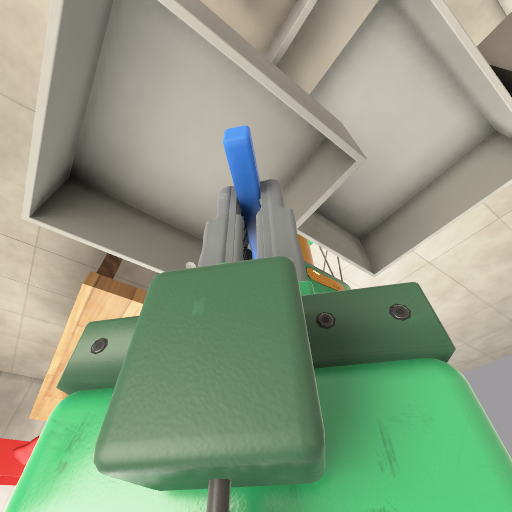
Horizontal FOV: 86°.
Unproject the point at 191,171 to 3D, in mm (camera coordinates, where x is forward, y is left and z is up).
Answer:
(473, 111, 145)

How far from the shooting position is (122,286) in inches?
39.59

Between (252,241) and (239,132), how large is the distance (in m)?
0.059

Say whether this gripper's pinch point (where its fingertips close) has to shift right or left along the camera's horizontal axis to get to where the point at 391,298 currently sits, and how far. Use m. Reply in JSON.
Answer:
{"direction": "right", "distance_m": 0.036}

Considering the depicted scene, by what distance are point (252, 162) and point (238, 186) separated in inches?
0.54

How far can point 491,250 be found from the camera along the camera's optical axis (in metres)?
1.841

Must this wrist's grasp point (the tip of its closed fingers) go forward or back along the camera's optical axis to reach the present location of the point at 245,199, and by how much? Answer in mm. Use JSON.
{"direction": "back", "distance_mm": 19}

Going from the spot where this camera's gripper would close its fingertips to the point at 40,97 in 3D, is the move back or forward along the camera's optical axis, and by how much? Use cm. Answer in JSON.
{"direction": "forward", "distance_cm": 13.1}

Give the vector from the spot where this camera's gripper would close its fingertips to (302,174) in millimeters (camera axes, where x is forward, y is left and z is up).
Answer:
(297, -78, 105)

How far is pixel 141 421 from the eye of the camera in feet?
0.125

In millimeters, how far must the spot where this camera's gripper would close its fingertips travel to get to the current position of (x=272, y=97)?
314

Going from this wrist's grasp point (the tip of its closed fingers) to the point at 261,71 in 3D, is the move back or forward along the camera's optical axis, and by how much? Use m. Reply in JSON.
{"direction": "forward", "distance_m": 0.118}

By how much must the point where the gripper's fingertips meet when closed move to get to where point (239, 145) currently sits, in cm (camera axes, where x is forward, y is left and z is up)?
(-3.8, 0.6, 1.8)

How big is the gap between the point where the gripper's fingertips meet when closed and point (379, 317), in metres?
0.104

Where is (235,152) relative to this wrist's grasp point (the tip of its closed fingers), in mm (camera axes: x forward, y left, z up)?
(-35, 8, 16)

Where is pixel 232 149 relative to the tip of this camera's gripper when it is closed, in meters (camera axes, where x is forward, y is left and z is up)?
(-0.036, 0.009, 0.017)

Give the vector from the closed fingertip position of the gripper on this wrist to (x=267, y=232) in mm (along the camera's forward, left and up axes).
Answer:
(-42, -6, -19)

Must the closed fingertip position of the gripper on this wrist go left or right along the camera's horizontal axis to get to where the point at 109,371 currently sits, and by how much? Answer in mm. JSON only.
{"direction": "left", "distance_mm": 35}

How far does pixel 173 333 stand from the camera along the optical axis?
4.7 cm
